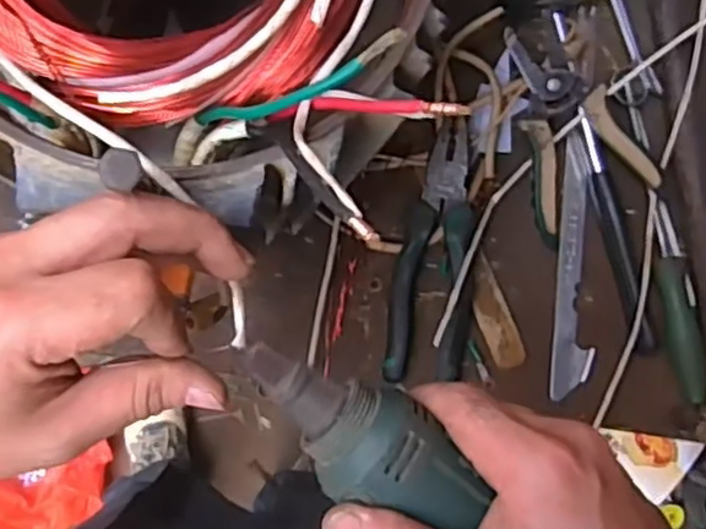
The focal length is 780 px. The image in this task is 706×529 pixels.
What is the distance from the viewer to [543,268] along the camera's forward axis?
576mm

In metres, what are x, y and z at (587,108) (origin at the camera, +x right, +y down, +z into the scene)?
(0.167, -0.111, 0.559)

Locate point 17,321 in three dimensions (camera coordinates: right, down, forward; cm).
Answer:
(-10.1, 1.7, 23.0)

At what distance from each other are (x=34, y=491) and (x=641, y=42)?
45.67 inches

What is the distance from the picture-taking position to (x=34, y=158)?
0.289m

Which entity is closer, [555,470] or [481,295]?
[555,470]

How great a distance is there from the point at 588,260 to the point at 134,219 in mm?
405

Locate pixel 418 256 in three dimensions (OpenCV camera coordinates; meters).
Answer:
(0.046, -0.006, 0.548)

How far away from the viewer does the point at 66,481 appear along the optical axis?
1271 millimetres

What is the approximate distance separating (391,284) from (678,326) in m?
0.209

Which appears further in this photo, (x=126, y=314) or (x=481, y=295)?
(x=481, y=295)

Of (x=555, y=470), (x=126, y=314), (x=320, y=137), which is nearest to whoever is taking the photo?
(x=126, y=314)

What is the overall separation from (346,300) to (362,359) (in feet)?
0.142

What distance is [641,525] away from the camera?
0.890 feet

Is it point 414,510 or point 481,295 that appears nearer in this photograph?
point 414,510

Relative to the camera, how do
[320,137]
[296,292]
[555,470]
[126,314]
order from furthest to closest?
[296,292] → [320,137] → [555,470] → [126,314]

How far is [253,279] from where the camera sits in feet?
1.883

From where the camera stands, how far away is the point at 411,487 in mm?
282

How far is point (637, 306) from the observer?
0.560 meters

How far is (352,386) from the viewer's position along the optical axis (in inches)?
11.73

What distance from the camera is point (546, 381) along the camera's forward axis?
0.569 meters

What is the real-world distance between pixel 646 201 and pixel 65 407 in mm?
461

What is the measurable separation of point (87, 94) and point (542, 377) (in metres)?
0.397
